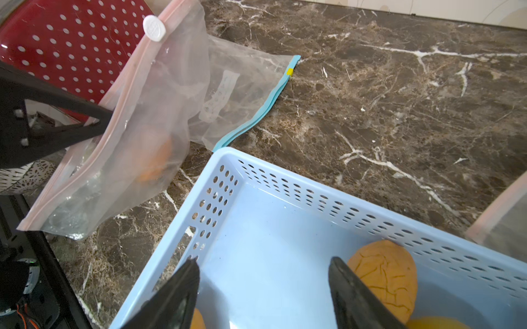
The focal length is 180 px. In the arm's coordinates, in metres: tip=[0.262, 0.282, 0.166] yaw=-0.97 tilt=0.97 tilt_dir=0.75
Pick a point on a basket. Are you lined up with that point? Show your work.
Basket: at (273, 223)
Spot straight below the gripper: (289, 269)
Error right in the image ≈ -0.018 m
Error up in the image ≈ 0.053 m
Image right, in the arm's axes = (cos(yaw), sin(yaw)) = (cos(-0.97), sin(-0.97)) = (0.565, -0.825)
Image up, in the arm's axes = (-sin(yaw), cos(yaw)) = (0.825, 0.565)
Move = error right × image right + error up × image up = -0.018 × (0.565, -0.825) + 0.053 × (0.825, 0.565) = (0.034, 0.045) m
New position = tip + move = (0.262, 0.282) + (0.034, 0.045) = (0.296, 0.327) m
Distance to move = √(0.034² + 0.045²) = 0.056 m
Lined up (within 0.02 m)? 0.056 ≥ 0.02, so no
